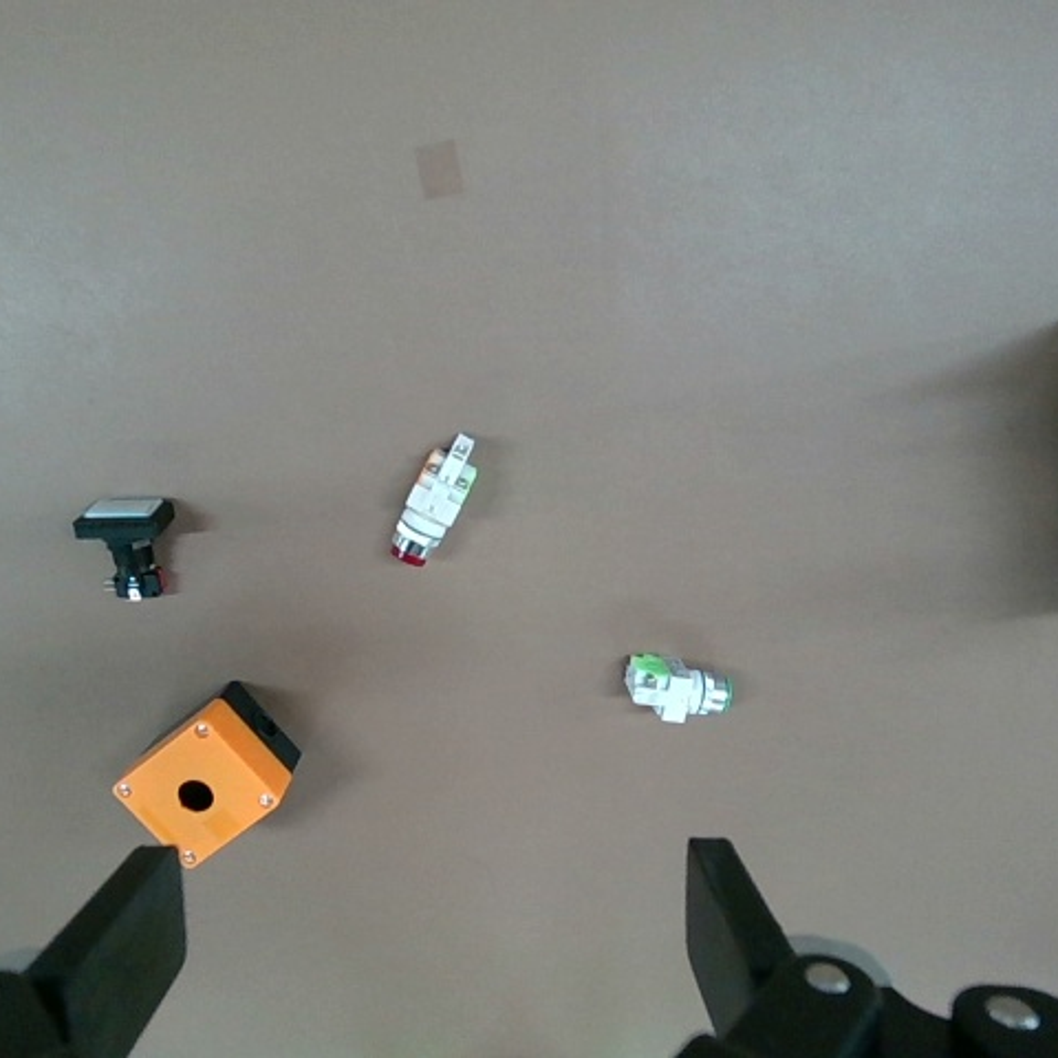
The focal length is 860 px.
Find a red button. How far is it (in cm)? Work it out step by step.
Position in the image: (433, 499)
Opposite edges: (405, 560), (467, 438)
Size in the image = √((467 − 405)² + (560 − 438)²) = 137 px
Actual size ≈ 8.2 cm
Depth = focal length × actual size / size in the image = 860 × 8.2 / 137 = 51.5 cm
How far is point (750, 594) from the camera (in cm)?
55.0
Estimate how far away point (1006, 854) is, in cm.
59.4
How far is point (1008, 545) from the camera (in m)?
0.542
